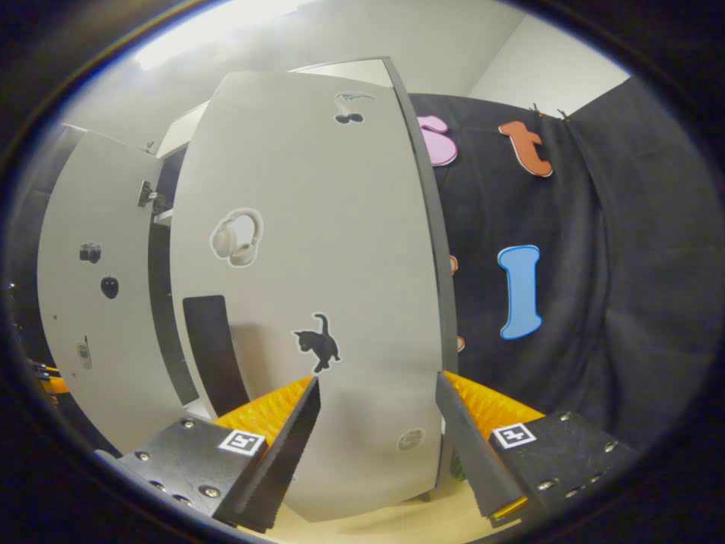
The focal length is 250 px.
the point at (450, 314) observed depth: 10.1 inches
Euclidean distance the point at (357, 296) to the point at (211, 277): 5.1 inches
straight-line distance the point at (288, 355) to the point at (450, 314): 7.0 inches
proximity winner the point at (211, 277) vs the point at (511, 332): The point at (211, 277)
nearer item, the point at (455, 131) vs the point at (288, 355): The point at (288, 355)
